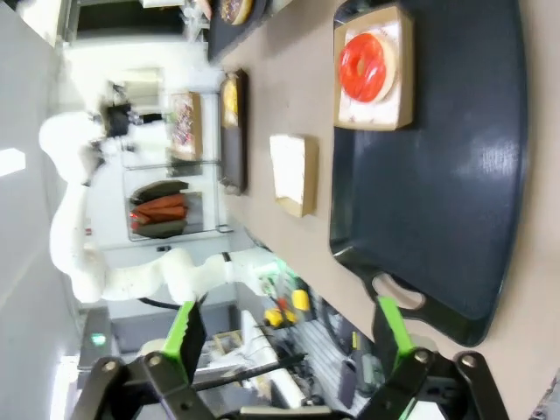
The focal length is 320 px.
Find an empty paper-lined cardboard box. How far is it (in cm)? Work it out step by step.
Pixel: (294, 171)
Endpoints: (294, 135), (294, 216)
Size in pixels = 216 − 135 = 81 px
Real size ≈ 15.6 cm
Depth = focal length × real size ÷ size in pixels = 320 × 15.6 ÷ 81 = 61.6 cm
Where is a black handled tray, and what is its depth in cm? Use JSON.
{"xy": [455, 175], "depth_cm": 29.1}
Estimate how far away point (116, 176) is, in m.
3.715
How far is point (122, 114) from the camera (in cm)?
62.7
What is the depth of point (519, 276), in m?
0.232
